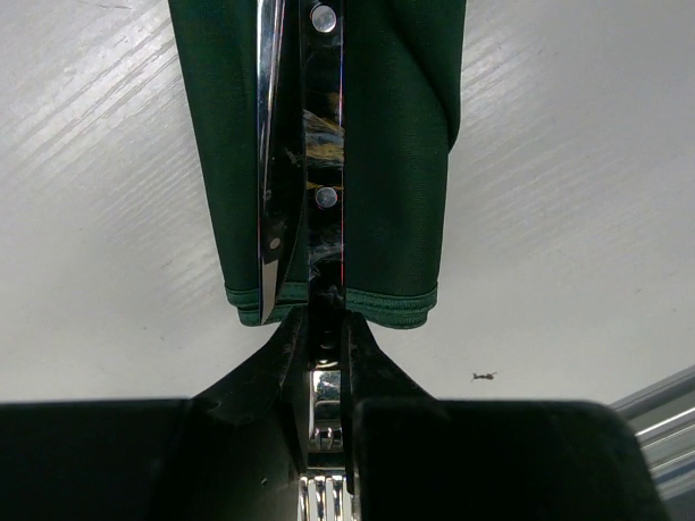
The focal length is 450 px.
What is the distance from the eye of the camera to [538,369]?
0.231 metres

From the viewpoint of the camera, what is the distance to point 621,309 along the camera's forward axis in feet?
0.710

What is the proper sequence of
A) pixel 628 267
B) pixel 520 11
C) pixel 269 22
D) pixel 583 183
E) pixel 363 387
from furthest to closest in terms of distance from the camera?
pixel 628 267, pixel 583 183, pixel 520 11, pixel 269 22, pixel 363 387

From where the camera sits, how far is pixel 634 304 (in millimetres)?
216

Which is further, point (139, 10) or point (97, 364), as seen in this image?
point (97, 364)

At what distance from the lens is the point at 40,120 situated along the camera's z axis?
143 millimetres

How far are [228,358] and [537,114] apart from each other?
6.41 inches

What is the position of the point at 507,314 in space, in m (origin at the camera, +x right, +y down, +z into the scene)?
(0.075, 0.026, 0.209)

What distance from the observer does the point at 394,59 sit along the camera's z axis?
0.129 m

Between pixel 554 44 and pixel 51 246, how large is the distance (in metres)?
0.194

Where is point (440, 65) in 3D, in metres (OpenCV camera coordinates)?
(0.027, -0.057, 0.129)

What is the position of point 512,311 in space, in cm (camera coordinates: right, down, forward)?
(7.8, 2.4, 20.8)

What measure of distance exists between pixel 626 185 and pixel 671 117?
28 millimetres

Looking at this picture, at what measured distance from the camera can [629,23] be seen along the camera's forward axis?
150 mm

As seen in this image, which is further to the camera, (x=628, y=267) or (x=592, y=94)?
(x=628, y=267)

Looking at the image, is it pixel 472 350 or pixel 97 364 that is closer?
pixel 97 364

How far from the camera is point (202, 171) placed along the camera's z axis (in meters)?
0.147

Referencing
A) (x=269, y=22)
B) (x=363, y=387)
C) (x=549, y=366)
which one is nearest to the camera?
(x=363, y=387)

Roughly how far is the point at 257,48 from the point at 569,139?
119 mm

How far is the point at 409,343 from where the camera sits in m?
0.211

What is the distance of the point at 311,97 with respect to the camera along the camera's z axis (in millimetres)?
111

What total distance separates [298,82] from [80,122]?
3.07 inches

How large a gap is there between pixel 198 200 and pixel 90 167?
1.45 inches
